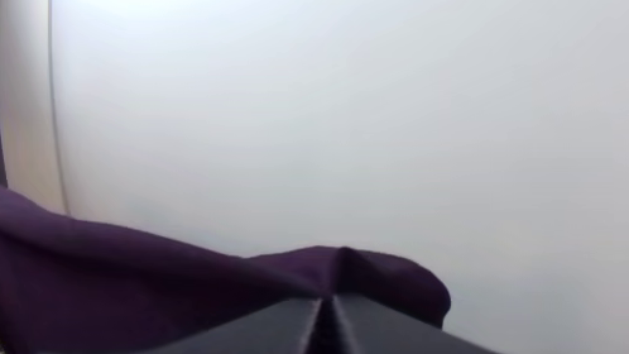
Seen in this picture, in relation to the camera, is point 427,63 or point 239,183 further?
point 239,183

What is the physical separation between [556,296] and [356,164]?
0.39 metres

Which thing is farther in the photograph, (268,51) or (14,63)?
(14,63)

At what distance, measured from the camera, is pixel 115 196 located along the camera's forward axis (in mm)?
1066

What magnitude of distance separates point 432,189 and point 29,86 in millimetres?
1328

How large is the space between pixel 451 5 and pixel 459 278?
0.43m

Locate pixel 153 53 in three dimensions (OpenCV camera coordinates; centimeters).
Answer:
(-36.0, -27.5, 89.6)

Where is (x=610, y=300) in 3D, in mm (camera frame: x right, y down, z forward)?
(465, 193, 547)

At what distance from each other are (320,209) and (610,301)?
523 mm

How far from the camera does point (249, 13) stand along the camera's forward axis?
75.3 cm

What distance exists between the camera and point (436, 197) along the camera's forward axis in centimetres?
65.5

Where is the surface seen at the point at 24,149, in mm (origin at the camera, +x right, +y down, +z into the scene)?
(-1048, -103, 1313)

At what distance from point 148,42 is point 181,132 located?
230 millimetres

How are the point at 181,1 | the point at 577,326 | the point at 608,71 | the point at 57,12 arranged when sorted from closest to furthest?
the point at 608,71, the point at 577,326, the point at 181,1, the point at 57,12

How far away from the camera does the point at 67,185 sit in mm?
1198

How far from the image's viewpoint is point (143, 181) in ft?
3.24

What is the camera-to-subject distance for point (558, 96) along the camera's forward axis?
52.5 cm

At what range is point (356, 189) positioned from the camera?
718 mm

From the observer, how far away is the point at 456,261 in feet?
2.18

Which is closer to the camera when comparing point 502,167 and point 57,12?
point 502,167

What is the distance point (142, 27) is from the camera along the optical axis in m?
0.91

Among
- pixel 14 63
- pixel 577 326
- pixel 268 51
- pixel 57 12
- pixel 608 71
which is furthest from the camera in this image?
pixel 14 63

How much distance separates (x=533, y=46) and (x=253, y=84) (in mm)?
481
